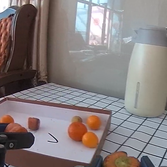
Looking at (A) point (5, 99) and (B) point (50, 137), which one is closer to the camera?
(B) point (50, 137)

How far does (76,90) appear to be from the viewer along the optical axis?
75.5cm

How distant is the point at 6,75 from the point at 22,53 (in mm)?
164

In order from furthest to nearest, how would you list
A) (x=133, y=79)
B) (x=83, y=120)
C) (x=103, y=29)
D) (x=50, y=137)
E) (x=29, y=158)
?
(x=103, y=29) > (x=133, y=79) > (x=83, y=120) > (x=50, y=137) > (x=29, y=158)

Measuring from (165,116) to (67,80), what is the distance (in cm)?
49.9

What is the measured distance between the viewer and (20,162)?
282 mm

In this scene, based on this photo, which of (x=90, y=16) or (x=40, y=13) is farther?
(x=40, y=13)

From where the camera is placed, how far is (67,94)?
71.3cm

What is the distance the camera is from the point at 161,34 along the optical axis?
45.3 centimetres

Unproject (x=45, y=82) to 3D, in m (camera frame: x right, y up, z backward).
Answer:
(-0.203, 0.009, -0.928)

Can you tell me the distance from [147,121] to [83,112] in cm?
18.6

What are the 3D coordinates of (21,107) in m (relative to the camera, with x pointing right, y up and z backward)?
(-0.188, -0.063, -0.513)

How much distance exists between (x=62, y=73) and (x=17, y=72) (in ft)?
0.742

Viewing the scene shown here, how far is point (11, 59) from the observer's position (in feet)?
2.666

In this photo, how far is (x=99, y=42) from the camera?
725 mm

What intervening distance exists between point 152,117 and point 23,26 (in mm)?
722

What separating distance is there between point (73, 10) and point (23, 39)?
0.913 ft

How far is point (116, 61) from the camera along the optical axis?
2.265ft

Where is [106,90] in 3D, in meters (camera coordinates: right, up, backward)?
(0.097, -0.028, -0.735)

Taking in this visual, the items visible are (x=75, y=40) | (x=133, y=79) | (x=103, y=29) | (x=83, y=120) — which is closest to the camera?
(x=83, y=120)

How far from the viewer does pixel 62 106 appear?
471 millimetres

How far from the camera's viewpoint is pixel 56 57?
0.892 meters
